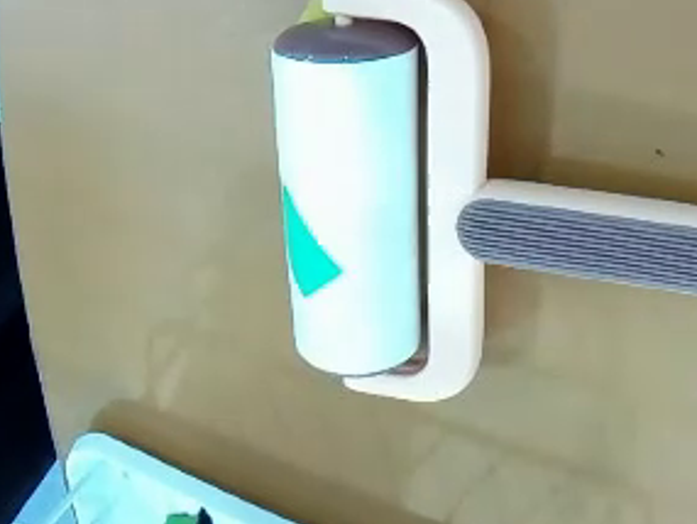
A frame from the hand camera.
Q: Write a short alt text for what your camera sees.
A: A white lint roller with a grey ribbed handle lies on a tan surface near a pale tray.
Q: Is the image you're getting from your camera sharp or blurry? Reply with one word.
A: Blurry
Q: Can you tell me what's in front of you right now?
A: I see a lint roller with a green piece stuck to its white sheet, lying on a brownish surface, with part of a pale tray holding something green at the bottom left.
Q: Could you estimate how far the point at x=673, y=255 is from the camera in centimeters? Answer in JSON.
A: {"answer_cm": 21.9}
